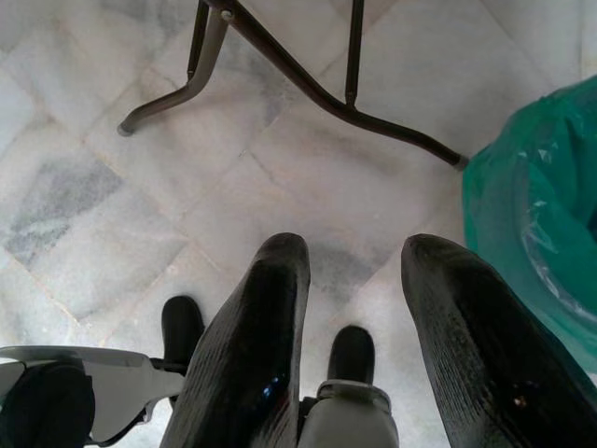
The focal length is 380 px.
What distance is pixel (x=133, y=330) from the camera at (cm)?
Roughly 67.4 cm
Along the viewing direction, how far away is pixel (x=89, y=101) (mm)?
Roughly 766 mm
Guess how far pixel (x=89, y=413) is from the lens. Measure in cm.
Roughly 35.5 cm
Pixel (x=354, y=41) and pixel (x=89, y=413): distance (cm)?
Roughly 57.6 cm
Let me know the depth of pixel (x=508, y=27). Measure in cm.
Roughly 70.3 cm
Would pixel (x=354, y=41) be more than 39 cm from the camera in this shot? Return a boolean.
True
